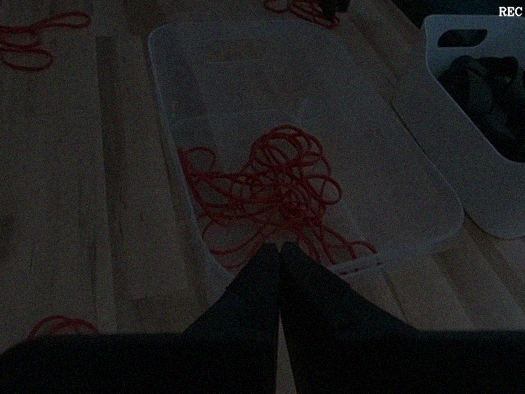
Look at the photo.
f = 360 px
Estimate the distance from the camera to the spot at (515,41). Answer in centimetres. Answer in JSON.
{"answer_cm": 35.8}
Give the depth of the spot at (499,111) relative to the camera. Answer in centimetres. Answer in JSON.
{"answer_cm": 30.4}
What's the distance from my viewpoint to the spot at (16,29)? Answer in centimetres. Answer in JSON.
{"answer_cm": 33.0}
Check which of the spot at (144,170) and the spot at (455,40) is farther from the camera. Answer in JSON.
{"answer": "spot at (455,40)"}
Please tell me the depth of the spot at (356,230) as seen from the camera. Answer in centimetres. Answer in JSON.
{"answer_cm": 26.7}
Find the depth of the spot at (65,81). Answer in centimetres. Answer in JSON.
{"answer_cm": 30.4}
